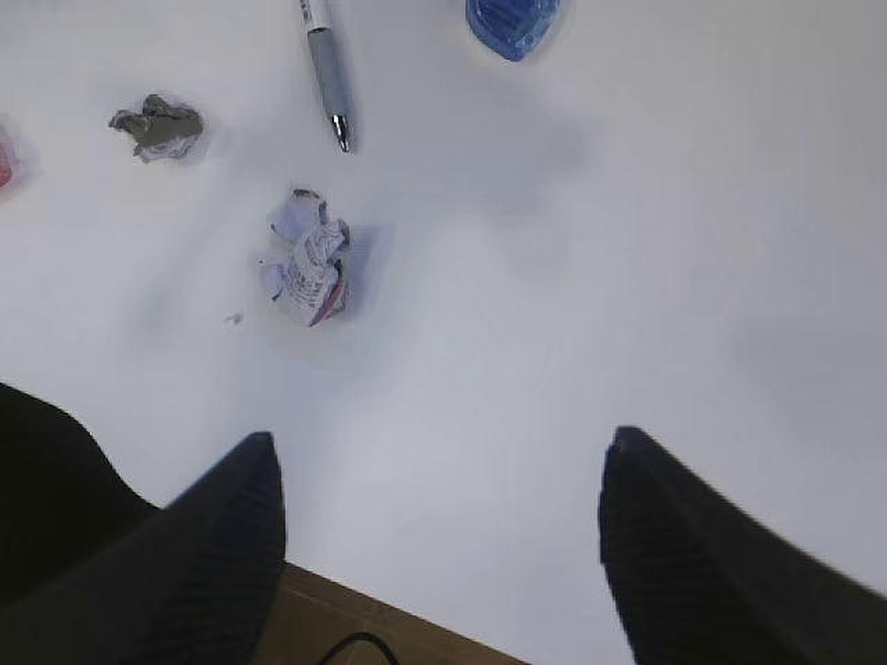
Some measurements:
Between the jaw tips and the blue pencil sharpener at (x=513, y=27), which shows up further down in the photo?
the jaw tips
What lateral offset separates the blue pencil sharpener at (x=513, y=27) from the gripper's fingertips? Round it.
right 4 cm
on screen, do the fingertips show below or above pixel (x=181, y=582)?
above
